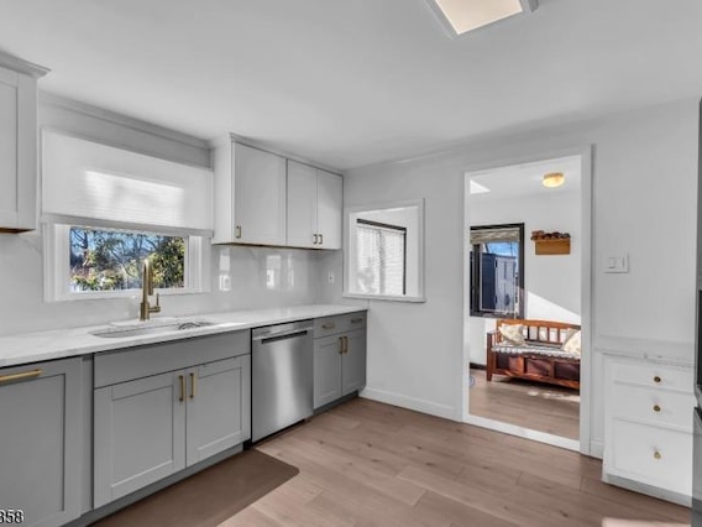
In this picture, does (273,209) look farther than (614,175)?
Yes

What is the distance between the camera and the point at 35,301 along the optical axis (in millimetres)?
2254

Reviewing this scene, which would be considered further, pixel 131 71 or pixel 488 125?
pixel 488 125

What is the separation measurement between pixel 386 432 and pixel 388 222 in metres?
2.96

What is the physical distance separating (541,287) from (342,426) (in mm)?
3217

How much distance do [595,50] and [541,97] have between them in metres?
0.52

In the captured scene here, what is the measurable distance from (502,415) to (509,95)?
2.62 metres

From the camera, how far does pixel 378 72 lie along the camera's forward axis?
6.74ft

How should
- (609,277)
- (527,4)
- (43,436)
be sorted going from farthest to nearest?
(609,277)
(43,436)
(527,4)

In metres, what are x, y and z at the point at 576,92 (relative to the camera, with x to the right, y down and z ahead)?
(1.33, -1.01, 2.28)

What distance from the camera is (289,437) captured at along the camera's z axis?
2.98 m

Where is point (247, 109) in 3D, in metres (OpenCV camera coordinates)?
(-0.67, -1.00, 2.52)

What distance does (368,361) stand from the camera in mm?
3868

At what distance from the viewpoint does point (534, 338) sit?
190 inches

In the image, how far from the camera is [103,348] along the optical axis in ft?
6.35

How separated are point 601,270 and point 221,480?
9.30 feet

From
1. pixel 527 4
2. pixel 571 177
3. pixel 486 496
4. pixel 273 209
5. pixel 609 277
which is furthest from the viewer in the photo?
pixel 571 177

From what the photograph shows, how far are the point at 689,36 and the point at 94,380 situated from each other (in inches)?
126

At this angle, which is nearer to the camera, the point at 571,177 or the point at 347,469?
the point at 347,469

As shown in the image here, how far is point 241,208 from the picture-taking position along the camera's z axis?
3063 mm

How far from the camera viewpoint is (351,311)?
369cm

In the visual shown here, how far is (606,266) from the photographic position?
263 cm

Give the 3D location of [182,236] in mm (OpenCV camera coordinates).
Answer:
(-1329, -209, 3057)
